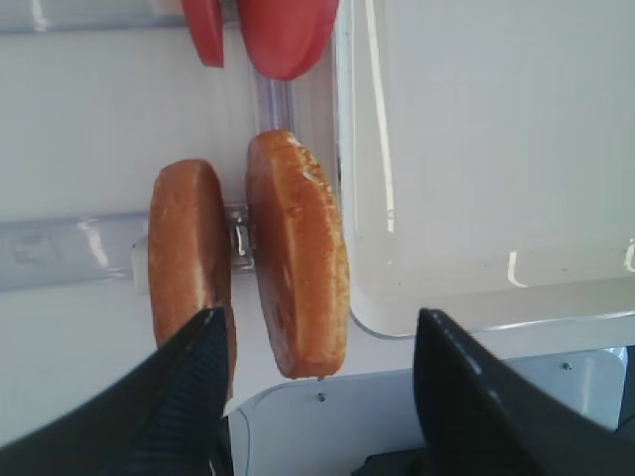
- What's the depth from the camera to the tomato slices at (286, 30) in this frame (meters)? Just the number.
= 0.164
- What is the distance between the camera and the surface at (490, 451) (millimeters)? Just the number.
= 73
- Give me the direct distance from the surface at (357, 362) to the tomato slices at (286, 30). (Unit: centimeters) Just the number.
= 18.7
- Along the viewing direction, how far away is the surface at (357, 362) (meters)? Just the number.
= 0.276
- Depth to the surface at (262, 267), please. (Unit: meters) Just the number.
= 0.202
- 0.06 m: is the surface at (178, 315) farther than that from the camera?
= Yes.
